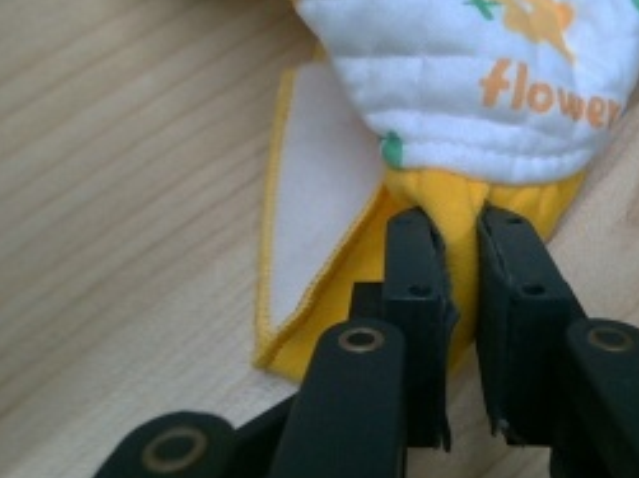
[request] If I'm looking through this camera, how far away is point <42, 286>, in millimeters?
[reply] around 131 millimeters
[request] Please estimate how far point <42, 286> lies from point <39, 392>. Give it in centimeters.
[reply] around 2.3 centimeters
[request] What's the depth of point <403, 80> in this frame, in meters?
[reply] around 0.090 meters
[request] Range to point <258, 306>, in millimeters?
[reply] around 122 millimeters
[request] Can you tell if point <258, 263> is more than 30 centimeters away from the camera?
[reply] no
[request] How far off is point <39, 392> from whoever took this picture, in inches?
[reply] around 4.8 inches
